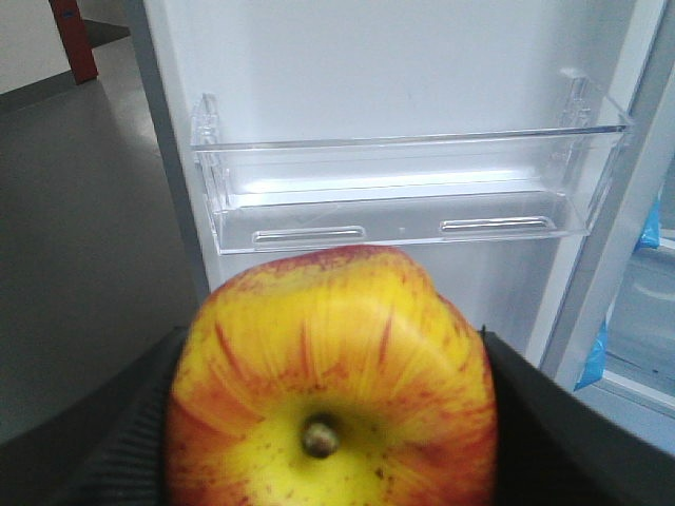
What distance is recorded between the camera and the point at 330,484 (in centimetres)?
8.9

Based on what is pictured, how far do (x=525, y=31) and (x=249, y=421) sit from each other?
0.373 m

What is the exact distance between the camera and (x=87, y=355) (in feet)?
5.735

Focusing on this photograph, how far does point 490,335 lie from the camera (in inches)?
4.30

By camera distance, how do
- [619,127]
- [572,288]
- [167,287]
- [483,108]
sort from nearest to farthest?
1. [619,127]
2. [483,108]
3. [572,288]
4. [167,287]

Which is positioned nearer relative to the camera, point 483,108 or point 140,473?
point 140,473

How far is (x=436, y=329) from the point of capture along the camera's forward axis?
0.300ft

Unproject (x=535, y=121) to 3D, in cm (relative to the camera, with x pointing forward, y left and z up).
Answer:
(42.5, -16.0, 9.3)

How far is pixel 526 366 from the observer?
0.324 ft

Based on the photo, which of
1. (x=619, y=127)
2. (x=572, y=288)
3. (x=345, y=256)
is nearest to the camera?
(x=345, y=256)

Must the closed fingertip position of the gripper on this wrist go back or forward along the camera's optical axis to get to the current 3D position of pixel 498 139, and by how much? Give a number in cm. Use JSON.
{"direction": "forward", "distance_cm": 23.5}

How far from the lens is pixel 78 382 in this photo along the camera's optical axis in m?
1.661

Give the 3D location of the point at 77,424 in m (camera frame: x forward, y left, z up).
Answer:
(0.078, 0.038, -0.028)

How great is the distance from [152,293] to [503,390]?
6.693ft

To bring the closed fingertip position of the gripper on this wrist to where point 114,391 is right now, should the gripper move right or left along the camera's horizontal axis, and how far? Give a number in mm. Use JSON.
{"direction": "left", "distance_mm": 37}

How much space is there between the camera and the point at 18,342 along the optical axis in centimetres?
180.9

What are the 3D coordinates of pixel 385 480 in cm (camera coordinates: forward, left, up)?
(6.3, -0.6, -2.9)

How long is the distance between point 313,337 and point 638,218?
470 millimetres

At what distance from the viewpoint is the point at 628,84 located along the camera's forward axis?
367mm

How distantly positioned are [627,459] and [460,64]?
1.195 ft

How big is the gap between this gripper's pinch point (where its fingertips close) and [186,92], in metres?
0.279

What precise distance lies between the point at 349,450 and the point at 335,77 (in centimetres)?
33.5

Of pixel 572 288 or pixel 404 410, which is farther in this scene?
pixel 572 288

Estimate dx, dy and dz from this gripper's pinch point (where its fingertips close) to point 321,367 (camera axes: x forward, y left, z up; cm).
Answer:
(-3.4, 0.3, 0.8)

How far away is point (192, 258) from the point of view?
18.41 inches
